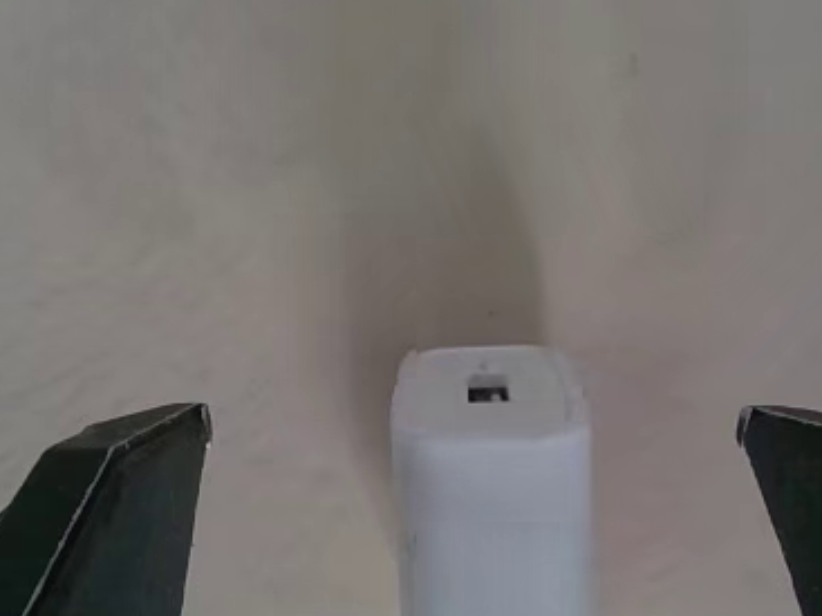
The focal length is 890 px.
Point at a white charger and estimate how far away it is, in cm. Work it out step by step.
Pixel: (489, 556)
Opposite edges: (402, 575), (590, 575)
Size in the image = 590 - 402 = 188 px
True size: about 2.2 cm
Distance = focal length * true size / size in the image = 890 * 2.2 / 188 = 10.4 cm
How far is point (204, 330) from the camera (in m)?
0.132
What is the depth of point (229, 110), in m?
0.122
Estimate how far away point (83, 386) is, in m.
0.135
